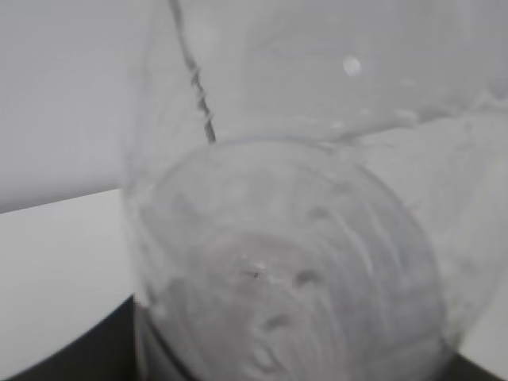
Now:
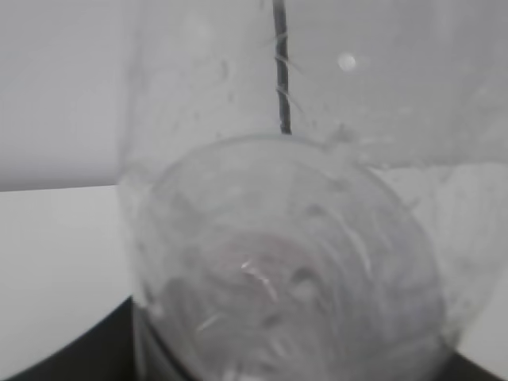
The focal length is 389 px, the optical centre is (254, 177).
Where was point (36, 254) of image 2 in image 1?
[18, 272]
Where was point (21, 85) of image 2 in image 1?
out of view
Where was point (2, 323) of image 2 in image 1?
[4, 329]
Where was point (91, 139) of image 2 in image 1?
[46, 167]
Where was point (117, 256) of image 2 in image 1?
[86, 263]
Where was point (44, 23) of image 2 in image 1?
out of view
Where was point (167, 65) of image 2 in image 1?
[102, 97]
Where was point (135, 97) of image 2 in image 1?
[79, 127]
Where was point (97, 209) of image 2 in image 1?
[62, 228]
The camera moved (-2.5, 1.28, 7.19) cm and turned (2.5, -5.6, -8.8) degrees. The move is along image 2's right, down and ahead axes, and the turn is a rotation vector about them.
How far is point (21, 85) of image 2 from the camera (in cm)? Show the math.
In image 1: out of view, so can't triangulate
Depth ≈ 33.6 cm
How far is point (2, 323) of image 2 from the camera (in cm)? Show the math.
In image 1: (4, 329)
Lens distortion: small
Corrected for the turn = (4, 329) rotated by (-2.5, 5.6, 8.8) degrees = (31, 304)
Shift in x = 31 − 2 = 29 px
Pixels from centre = 31 − 254 = -223 px
Depth = (focal length × move right − pixels from centre × move ahead) ÷ shift = (389 × (-2.5) − (-223) × 7.19) ÷ 29 = (-972.5 − (-1603.37)) ÷ 29 = 630.87 ÷ 29 = 21.8 cm
